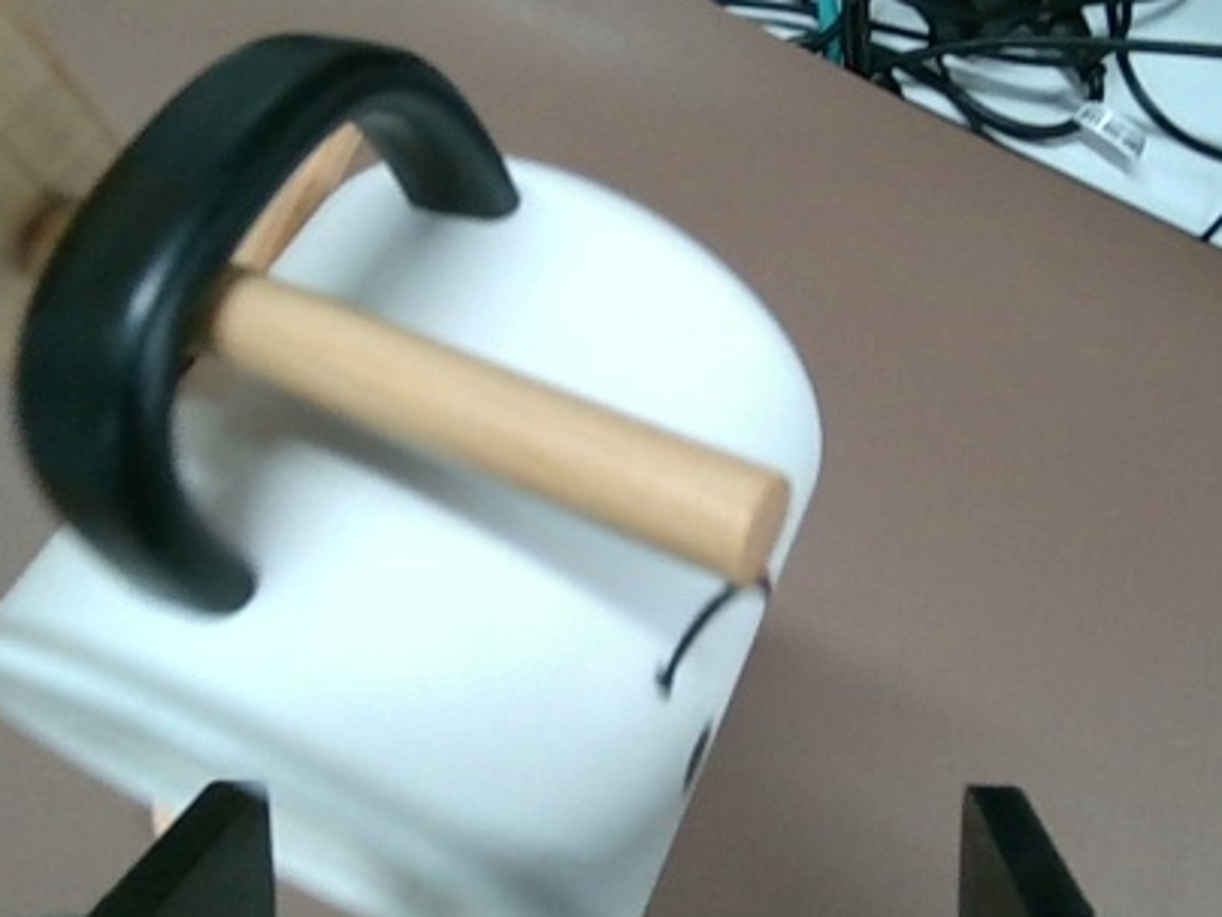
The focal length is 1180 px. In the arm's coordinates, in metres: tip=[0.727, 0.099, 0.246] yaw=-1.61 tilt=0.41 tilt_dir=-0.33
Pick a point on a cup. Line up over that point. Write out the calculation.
Cup: at (497, 667)
Spot straight below the gripper: (616, 849)
Offset right in the image ≈ -0.015 m
Offset up in the image ≈ 0.021 m
Image right, in the arm's axes = (cos(yaw), sin(yaw)) = (cos(-1.61), sin(-1.61)) = (-0.039, -0.999)
Image up, in the arm's axes = (-sin(yaw), cos(yaw)) = (0.999, -0.039)
Move = offset right * image right + offset up * image up = -0.015 * (-0.039, -0.999) + 0.021 * (0.999, -0.039) = (0.022, 0.014) m
Target = tip + move = (0.727, 0.099) + (0.022, 0.014) = (0.749, 0.113) m
Distance to move = sqrt(0.022^2 + 0.014^2) = 0.026 m
Lined up before the move (within 0.02 m)? 0.026 >= 0.02, so no
